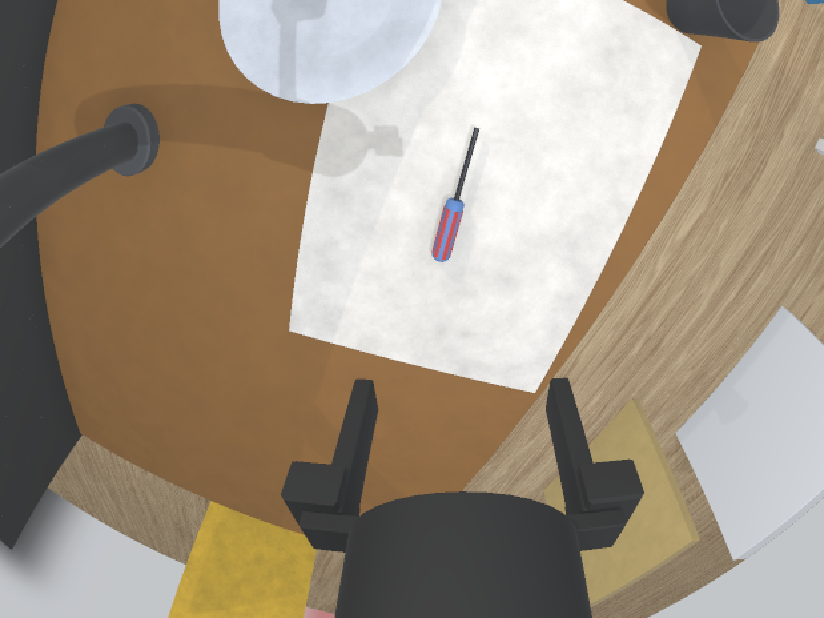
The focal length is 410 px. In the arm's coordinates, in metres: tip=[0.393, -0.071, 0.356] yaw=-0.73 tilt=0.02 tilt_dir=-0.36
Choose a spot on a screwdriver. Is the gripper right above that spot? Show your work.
Screwdriver: at (453, 212)
Going straight down, the gripper lands at: (456, 186)
Gap right in the picture: about -0.003 m
Gap up in the picture: about -0.023 m
Picture right, in the arm's axes = (cos(yaw), sin(yaw)) = (cos(-0.73), sin(-0.73)) = (0.745, -0.667)
Picture up, in the arm's axes = (-sin(yaw), cos(yaw)) = (0.667, 0.745)
Move = gap right * picture right + gap up * picture up = -0.003 * (0.745, -0.667) + (-0.023) * (0.667, 0.745) = (-0.018, -0.015) m
Goal = tip + move = (0.393, -0.071) + (-0.018, -0.015) = (0.375, -0.086) m
Distance to move = sqrt((-0.018)^2 + (-0.015)^2) = 0.023 m
Lined up (within 0.02 m)? 0.023 >= 0.02, so no
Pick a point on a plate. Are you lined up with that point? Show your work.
Plate: at (325, 33)
Going straight down, the gripper lands at: (456, 186)
Gap right in the picture: about -0.130 m
Gap up in the picture: about 0.169 m
Picture right, in the arm's axes = (cos(yaw), sin(yaw)) = (cos(-0.73), sin(-0.73)) = (0.745, -0.667)
Picture up, in the arm's axes = (-sin(yaw), cos(yaw)) = (0.667, 0.745)
Move = gap right * picture right + gap up * picture up = -0.130 * (0.745, -0.667) + 0.169 * (0.667, 0.745) = (0.016, 0.213) m
Goal = tip + move = (0.393, -0.071) + (0.016, 0.213) = (0.409, 0.142) m
Distance to move = sqrt(0.016^2 + 0.213^2) = 0.214 m
Lined up (within 0.02 m)? 0.214 >= 0.02, so no
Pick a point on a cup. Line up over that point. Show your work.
Cup: at (738, 5)
Going straight down, the gripper lands at: (456, 186)
Gap right in the picture: about 0.276 m
Gap up in the picture: about 0.225 m
Picture right, in the arm's axes = (cos(yaw), sin(yaw)) = (cos(-0.73), sin(-0.73)) = (0.745, -0.667)
Picture up, in the arm's axes = (-sin(yaw), cos(yaw)) = (0.667, 0.745)
Move = gap right * picture right + gap up * picture up = 0.276 * (0.745, -0.667) + 0.225 * (0.667, 0.745) = (0.356, -0.016) m
Goal = tip + move = (0.393, -0.071) + (0.356, -0.016) = (0.749, -0.087) m
Distance to move = sqrt(0.356^2 + (-0.016)^2) = 0.356 m
Lined up before moving (within 0.02 m)? 0.356 >= 0.02, so no
